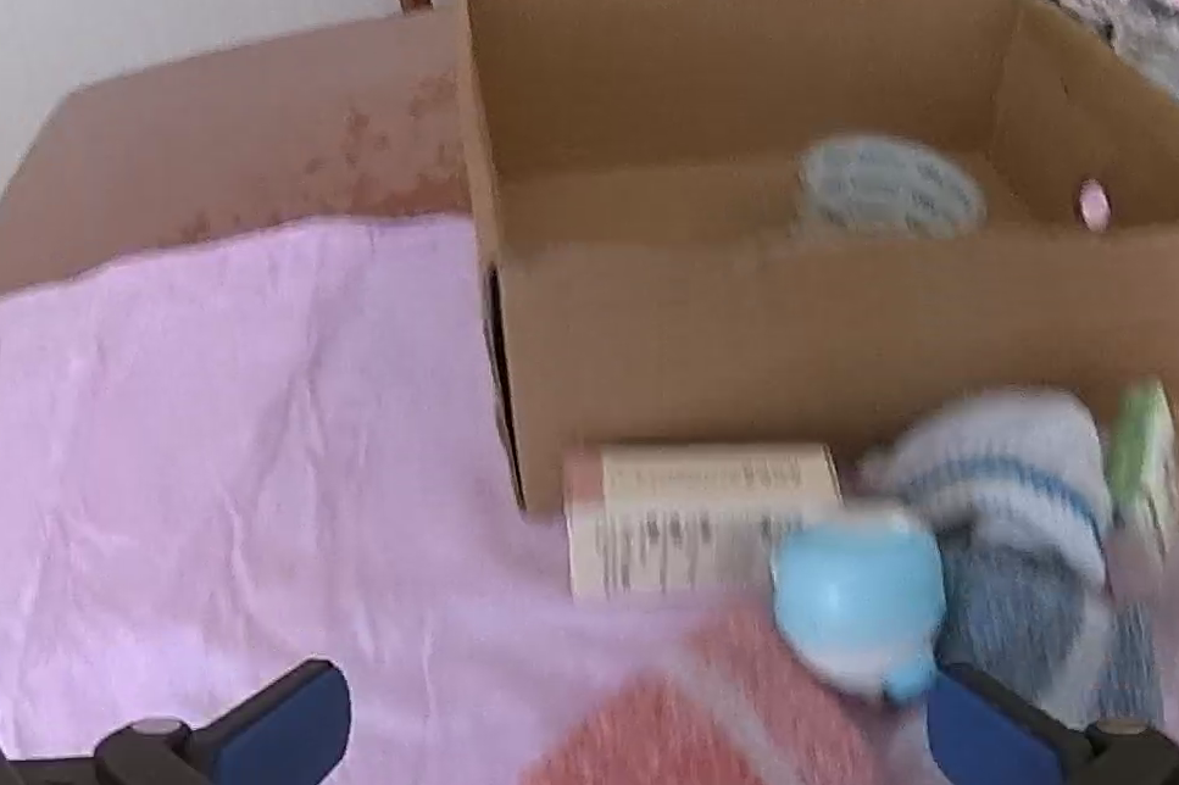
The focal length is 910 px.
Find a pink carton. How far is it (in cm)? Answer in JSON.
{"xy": [700, 516], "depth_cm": 26.0}
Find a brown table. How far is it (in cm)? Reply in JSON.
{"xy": [212, 138], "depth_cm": 49.8}
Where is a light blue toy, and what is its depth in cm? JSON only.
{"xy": [852, 601], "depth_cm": 21.9}
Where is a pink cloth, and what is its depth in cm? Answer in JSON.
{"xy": [163, 430], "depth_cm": 32.1}
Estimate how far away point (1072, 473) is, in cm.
24.6
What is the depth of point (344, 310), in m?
0.37
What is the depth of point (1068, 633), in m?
0.22
